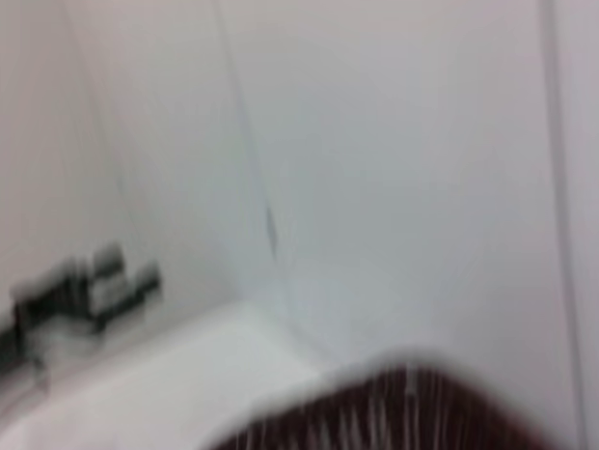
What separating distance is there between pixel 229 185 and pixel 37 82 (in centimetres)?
33.9

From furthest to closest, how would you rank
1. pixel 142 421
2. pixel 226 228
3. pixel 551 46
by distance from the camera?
pixel 226 228 > pixel 142 421 > pixel 551 46

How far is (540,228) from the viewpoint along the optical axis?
321 mm

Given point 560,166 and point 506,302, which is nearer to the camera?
point 560,166

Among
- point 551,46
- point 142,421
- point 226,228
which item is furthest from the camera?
point 226,228

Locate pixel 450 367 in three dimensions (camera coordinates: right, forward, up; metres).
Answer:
(0.116, 0.447, -0.109)

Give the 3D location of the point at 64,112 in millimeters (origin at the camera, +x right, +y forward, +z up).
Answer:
(-339, 853, 162)

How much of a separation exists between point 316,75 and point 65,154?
53.4cm

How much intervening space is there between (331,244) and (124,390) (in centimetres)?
30.1

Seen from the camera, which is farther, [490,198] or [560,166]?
[490,198]

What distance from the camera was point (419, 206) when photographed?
410mm

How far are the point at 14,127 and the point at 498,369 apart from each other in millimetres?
707

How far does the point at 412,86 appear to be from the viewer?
1.211ft

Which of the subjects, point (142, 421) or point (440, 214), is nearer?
point (440, 214)

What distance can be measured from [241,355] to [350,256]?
21.7 cm

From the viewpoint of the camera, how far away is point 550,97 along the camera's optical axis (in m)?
0.285

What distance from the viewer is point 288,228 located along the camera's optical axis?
24.36 inches

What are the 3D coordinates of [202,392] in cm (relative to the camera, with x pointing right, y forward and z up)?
(-10.2, 61.8, -17.6)

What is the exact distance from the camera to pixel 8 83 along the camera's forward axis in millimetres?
801

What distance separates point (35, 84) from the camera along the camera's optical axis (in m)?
0.823

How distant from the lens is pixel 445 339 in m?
0.443

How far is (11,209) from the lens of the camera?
32.34 inches

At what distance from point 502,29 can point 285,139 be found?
0.925 ft
